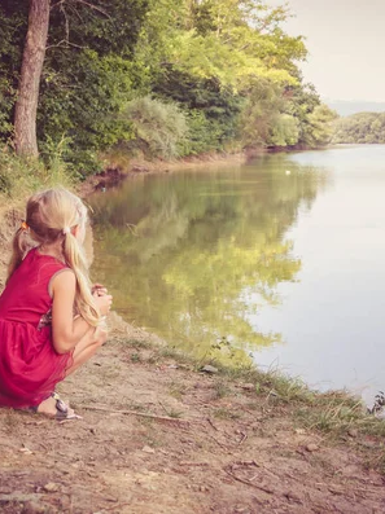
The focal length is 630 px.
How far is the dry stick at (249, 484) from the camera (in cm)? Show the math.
Edges: (225, 472), (274, 494)
Physical span ≈ 27.8 cm
Span in the image = sqrt((274 - 225)^2 + (494 - 472)^2) = 54 px
Depth = focal length * physical span / span in the image = 630 * 27.8 / 54 = 324.3 cm
